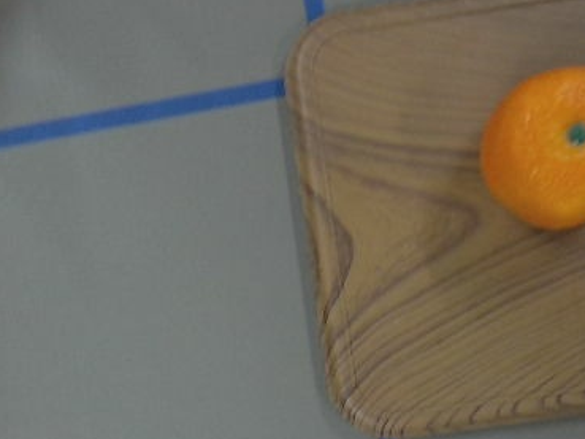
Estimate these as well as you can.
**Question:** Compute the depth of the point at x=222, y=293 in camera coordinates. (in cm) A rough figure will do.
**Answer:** 38cm

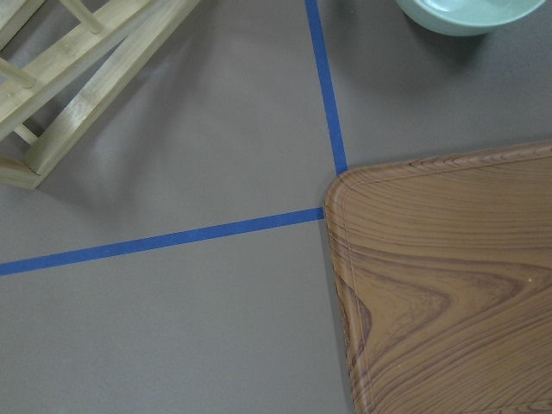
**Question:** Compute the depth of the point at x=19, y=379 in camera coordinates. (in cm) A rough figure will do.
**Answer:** 33cm

